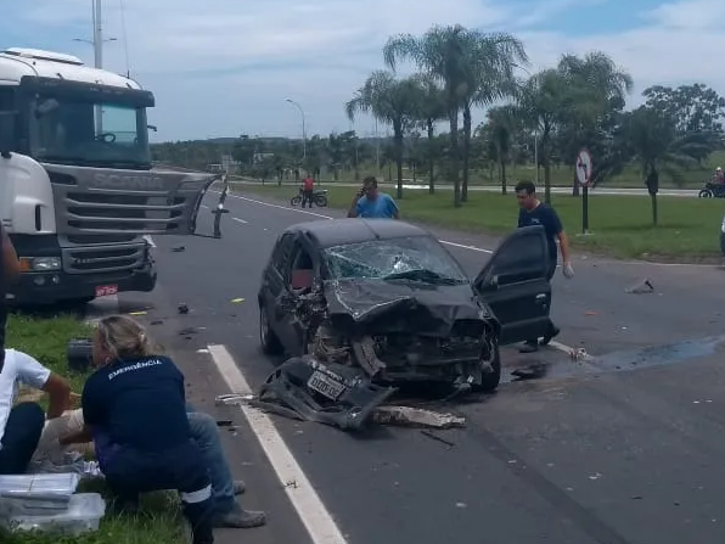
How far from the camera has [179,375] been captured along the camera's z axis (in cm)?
661

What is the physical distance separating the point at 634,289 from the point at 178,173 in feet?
25.2

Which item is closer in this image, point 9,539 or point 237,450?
point 9,539

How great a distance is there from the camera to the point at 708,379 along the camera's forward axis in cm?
1142

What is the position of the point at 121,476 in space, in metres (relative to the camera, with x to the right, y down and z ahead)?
(-1.27, 1.08, 6.46)

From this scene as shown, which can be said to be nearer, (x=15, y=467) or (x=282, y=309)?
(x=15, y=467)

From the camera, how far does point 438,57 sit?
49423 mm

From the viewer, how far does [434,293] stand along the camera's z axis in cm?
1069

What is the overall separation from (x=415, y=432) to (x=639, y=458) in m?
1.90

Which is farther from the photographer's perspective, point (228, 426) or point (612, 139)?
point (612, 139)

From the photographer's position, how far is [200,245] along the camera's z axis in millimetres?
33124

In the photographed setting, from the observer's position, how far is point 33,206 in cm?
1489

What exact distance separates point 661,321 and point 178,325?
6.62m

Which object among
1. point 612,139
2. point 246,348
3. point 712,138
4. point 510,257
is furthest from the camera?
point 712,138

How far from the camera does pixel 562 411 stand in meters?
10.1

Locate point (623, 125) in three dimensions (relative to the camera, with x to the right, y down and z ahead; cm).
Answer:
(734, -411, 3237)

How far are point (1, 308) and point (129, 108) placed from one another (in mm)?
11419

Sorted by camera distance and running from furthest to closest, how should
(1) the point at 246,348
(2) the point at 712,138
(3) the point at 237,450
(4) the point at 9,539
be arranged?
(2) the point at 712,138 → (1) the point at 246,348 → (3) the point at 237,450 → (4) the point at 9,539

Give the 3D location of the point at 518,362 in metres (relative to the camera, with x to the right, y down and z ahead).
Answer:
(1.67, 0.96, 12.50)

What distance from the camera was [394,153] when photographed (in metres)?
63.2

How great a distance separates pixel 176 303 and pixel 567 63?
32792 mm

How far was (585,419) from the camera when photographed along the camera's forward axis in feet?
32.2

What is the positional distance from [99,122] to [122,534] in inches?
418
